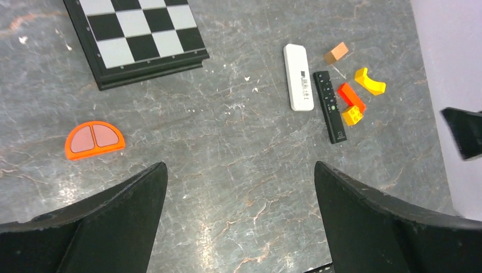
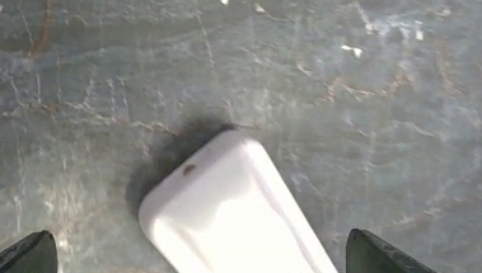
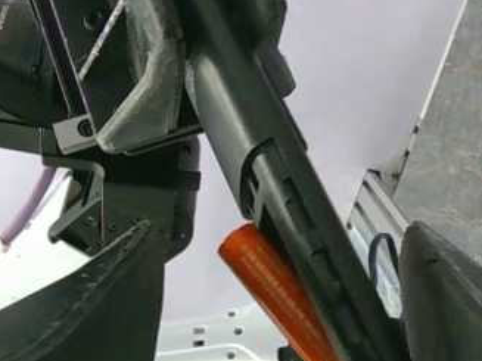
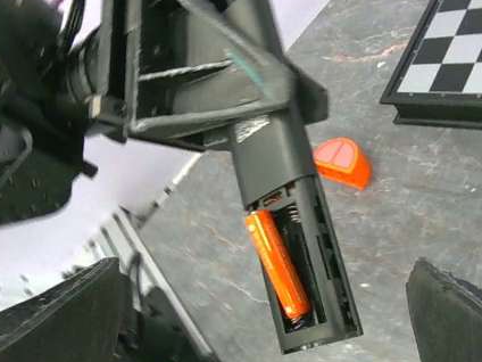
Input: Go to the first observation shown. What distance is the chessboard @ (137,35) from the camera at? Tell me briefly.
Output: Maybe 34.1 centimetres.
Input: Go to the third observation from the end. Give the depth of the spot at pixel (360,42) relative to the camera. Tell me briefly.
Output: Somewhere near 21.2 centimetres.
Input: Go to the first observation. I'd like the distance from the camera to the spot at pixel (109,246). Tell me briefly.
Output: About 8.4 centimetres.
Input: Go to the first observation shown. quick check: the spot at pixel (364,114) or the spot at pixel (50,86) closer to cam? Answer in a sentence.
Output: That's the spot at pixel (50,86).
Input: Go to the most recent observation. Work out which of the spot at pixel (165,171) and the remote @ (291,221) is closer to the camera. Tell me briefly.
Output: The remote @ (291,221), it seems.
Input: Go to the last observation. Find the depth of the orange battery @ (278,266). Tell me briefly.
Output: Around 18.4 centimetres.
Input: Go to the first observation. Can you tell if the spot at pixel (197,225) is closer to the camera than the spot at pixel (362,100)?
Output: Yes
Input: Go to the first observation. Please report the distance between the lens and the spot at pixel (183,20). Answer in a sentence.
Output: The spot at pixel (183,20) sits about 37.4 centimetres away.
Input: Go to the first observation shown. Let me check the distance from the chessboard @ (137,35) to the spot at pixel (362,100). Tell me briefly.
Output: Approximately 48.4 centimetres.
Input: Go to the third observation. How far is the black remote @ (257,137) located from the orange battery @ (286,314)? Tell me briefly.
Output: Roughly 3.5 centimetres in a straight line.
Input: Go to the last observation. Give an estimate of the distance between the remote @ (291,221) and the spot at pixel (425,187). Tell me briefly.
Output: Roughly 32.1 centimetres in a straight line.
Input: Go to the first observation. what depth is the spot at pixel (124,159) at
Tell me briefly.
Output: 34.5 centimetres, roughly.
